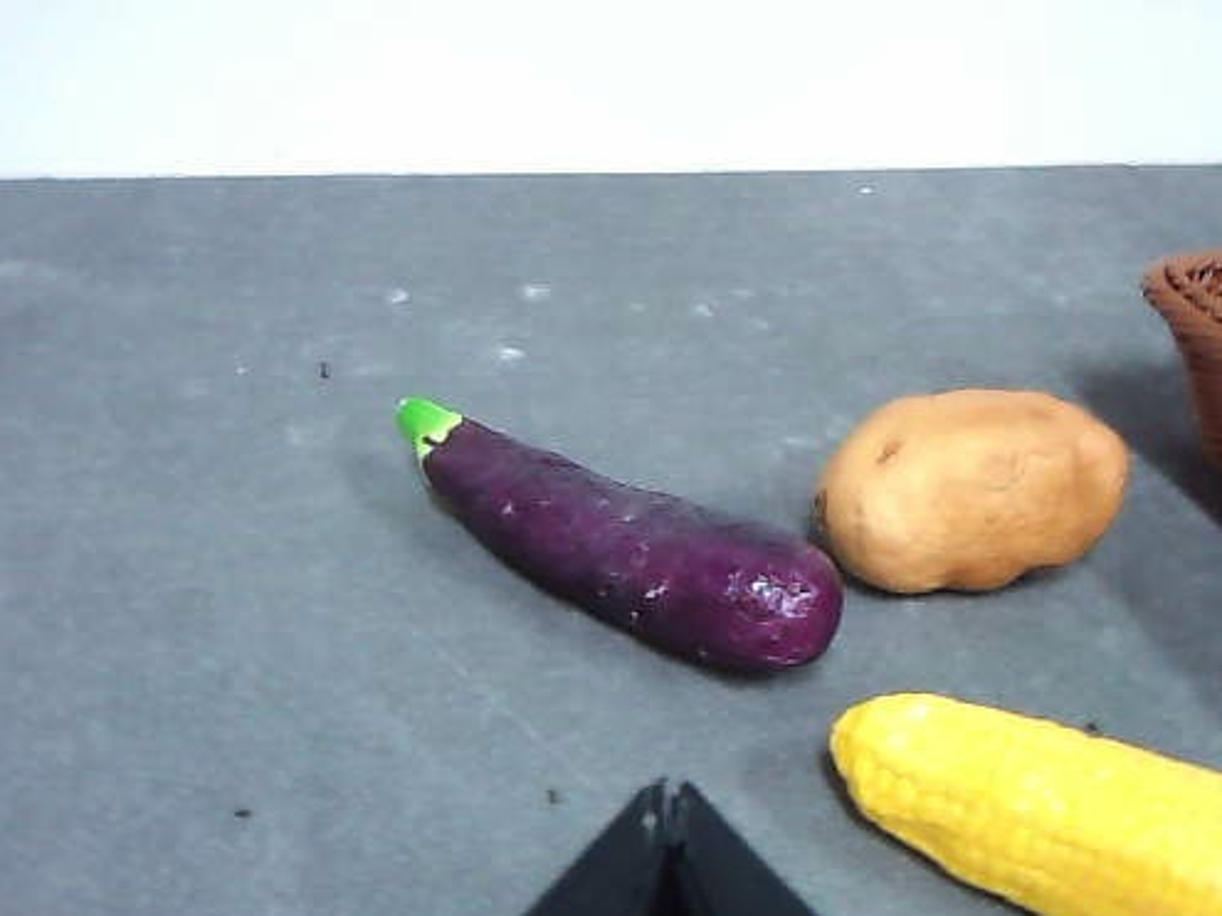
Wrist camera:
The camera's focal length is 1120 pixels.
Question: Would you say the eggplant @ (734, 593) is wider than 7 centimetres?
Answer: No.

